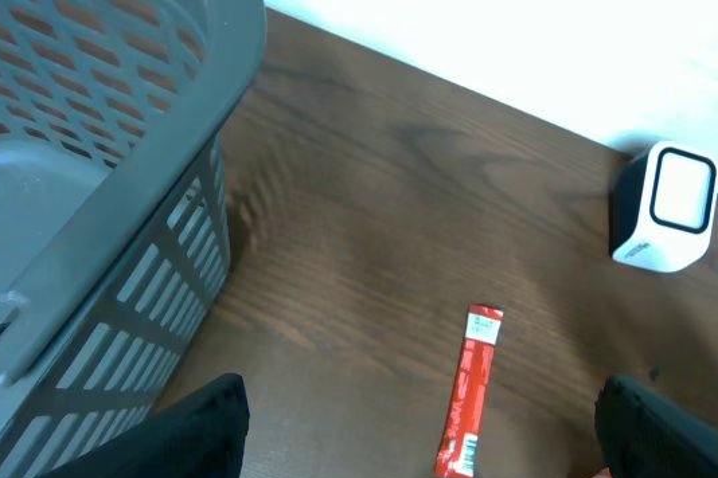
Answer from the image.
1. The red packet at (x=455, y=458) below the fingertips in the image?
Yes
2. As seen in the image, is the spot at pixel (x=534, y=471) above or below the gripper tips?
Below
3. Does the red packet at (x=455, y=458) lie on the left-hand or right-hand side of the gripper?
Right
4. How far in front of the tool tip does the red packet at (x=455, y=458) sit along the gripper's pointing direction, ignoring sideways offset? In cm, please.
18.7 cm
